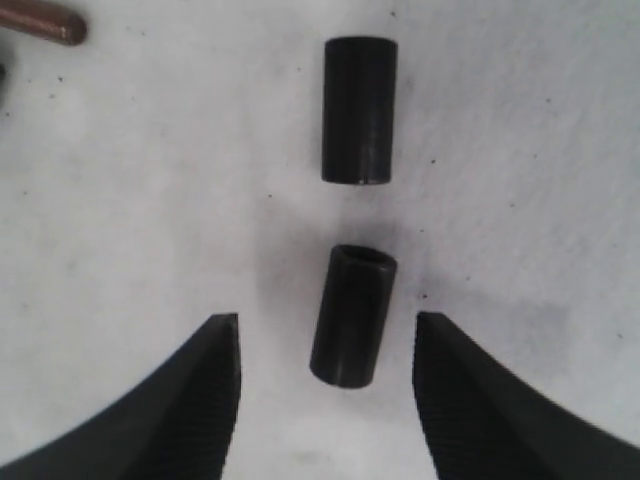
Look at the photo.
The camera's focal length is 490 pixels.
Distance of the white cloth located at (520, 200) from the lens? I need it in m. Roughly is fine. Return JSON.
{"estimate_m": 0.13}
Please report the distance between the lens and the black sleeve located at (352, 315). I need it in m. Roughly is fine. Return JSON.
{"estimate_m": 0.13}
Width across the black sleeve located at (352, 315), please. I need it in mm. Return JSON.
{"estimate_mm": 17}
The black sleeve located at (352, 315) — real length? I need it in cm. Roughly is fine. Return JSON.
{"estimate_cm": 4}
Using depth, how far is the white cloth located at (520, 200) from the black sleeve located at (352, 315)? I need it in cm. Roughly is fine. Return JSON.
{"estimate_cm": 5}
